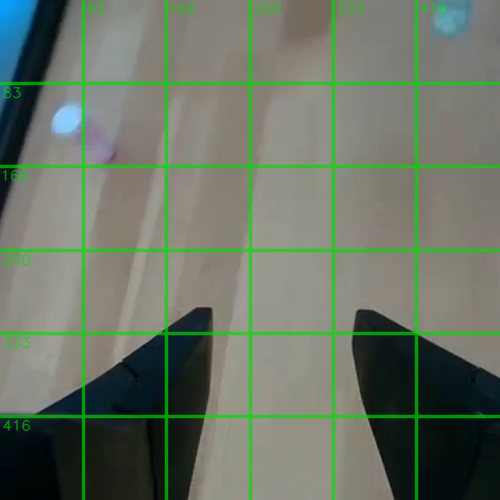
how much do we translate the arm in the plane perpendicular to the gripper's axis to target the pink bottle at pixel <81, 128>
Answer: 5.7 inches left; 1.1 inches up
